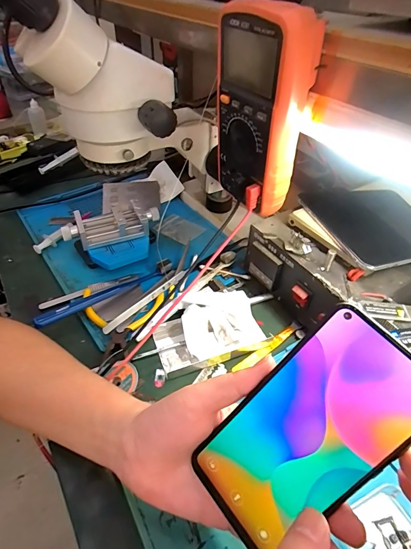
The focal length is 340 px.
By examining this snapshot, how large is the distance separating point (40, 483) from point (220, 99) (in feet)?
3.57

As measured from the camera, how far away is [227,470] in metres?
0.24

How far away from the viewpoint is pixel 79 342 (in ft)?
1.30

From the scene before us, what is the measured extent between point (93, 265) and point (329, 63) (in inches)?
14.52

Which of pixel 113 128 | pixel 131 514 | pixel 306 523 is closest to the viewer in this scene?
pixel 306 523

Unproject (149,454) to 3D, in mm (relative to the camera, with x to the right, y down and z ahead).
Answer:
(-39, 125, 247)

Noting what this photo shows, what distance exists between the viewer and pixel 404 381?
0.20m

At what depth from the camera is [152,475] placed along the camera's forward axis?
0.812ft

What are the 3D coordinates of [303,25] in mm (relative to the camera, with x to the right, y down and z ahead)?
(68, -174, 227)

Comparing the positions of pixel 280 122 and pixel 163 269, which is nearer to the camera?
pixel 280 122

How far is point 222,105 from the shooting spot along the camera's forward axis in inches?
12.75

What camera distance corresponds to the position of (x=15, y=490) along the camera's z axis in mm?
951

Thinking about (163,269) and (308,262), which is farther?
(163,269)

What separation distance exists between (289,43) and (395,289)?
25.7 cm

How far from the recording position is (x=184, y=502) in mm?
251

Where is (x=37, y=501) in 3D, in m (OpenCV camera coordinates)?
(-0.450, 0.600, 0.938)

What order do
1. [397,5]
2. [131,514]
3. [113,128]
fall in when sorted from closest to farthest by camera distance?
[397,5] → [131,514] → [113,128]

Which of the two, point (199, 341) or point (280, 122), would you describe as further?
point (199, 341)

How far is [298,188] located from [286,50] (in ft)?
1.43

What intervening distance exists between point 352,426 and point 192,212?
1.456ft

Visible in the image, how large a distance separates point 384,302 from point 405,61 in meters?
0.21

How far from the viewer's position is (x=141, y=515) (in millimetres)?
286

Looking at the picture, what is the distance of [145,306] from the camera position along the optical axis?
1.404 ft
